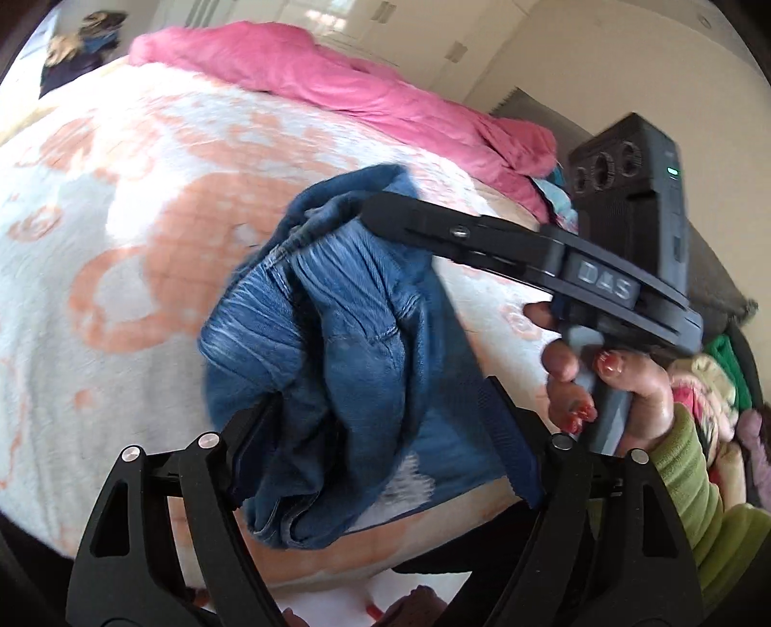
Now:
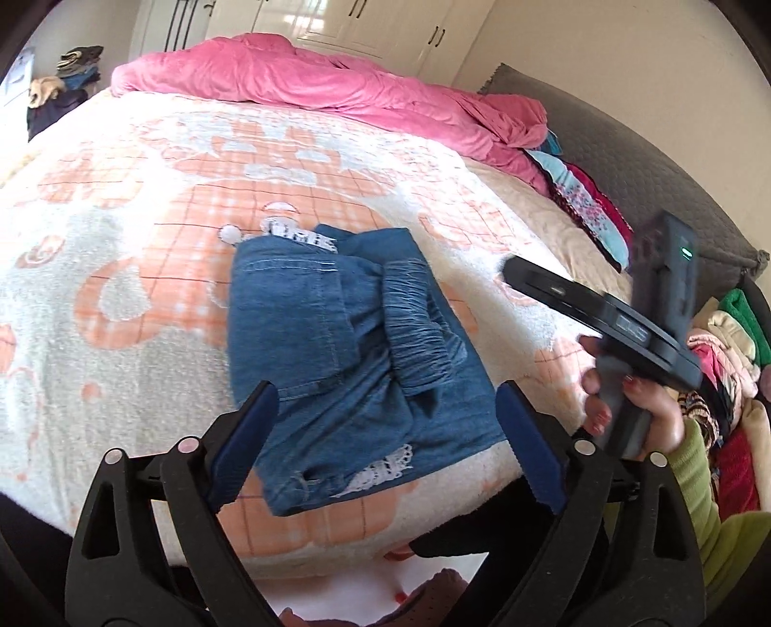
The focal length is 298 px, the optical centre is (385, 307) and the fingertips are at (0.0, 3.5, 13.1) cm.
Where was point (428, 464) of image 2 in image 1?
[442, 498]
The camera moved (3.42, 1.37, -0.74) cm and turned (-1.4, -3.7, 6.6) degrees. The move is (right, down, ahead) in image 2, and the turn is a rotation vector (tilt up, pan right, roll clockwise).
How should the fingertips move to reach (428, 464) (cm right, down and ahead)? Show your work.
Same point in image 1: (442, 498)
Lens distortion: too large to triangulate
Depth by eye: about 17.4 cm
Right of the camera: about 2.8 cm
Down from the camera: about 10.3 cm
From the fingertips = (right, down, depth) - fingertips = (2.8, 10.3, 17.4) - (0.0, 3.5, 13.1) = (2.8, 6.8, 4.3) cm
Between the fingers? no
